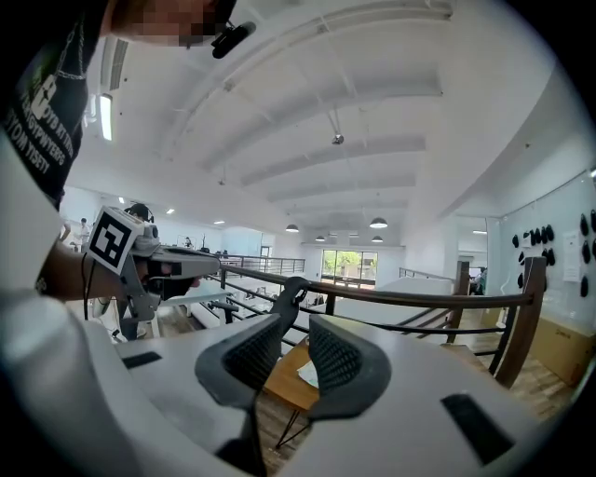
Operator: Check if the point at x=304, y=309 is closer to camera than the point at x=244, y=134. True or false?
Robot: true
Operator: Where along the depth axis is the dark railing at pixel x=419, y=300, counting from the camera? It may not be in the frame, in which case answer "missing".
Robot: about 0.64 m
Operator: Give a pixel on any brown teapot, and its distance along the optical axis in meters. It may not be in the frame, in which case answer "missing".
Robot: missing
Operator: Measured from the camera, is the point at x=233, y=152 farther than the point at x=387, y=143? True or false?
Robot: true
